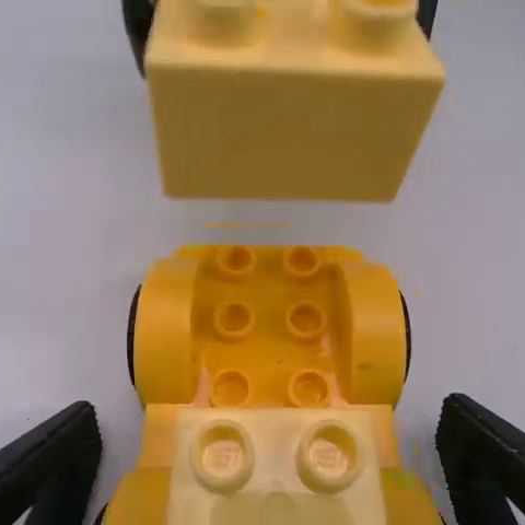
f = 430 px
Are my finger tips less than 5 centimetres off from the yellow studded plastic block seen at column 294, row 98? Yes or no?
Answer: no
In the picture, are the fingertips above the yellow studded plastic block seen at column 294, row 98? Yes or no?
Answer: no
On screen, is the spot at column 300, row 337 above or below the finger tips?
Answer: above
